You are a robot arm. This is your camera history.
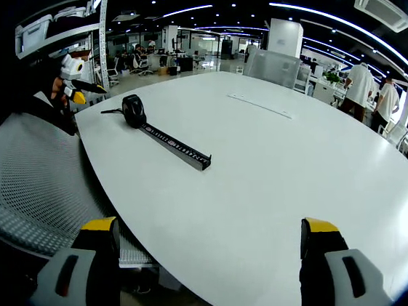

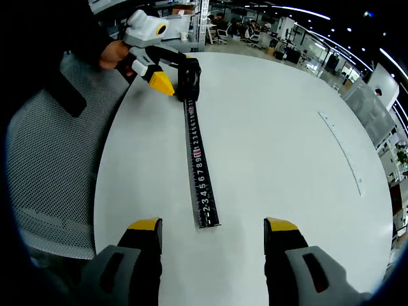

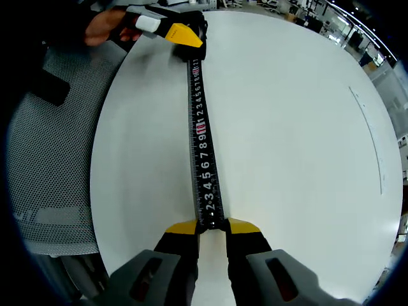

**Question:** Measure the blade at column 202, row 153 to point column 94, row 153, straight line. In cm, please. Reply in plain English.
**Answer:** The distance from the blade at column 202, row 153 to point column 94, row 153 is 17.3cm.

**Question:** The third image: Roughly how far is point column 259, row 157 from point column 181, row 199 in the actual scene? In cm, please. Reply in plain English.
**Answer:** The straight-line distance between point column 259, row 157 and point column 181, row 199 is 9.4cm.

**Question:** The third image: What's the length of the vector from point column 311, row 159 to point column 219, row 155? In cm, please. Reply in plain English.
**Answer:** The segment joining point column 311, row 159 and point column 219, row 155 has a length of 12.0cm.

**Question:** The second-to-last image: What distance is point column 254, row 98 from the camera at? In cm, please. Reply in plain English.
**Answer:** The z-distance from the camera to point column 254, row 98 is 30.0cm.

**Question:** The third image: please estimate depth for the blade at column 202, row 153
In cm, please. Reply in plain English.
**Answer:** The distance from the camera to the blade at column 202, row 153 comes out to 12.8cm.

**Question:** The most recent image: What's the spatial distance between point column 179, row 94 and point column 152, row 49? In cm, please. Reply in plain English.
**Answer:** The Euclidean distance from point column 179, row 94 to point column 152, row 49 measures 18.4cm.

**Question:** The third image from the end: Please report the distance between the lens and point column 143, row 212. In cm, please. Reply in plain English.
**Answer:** Point column 143, row 212 is at a depth of 21.7cm.

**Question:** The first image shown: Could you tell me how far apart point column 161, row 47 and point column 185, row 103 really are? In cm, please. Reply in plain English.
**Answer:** The 3D distance between point column 161, row 47 and point column 185, row 103 comes to 638.6cm.

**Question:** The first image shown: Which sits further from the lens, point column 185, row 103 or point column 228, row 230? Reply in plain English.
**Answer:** Of the pair point column 228, row 230 and point column 185, row 103, the one farther out is point column 185, row 103.

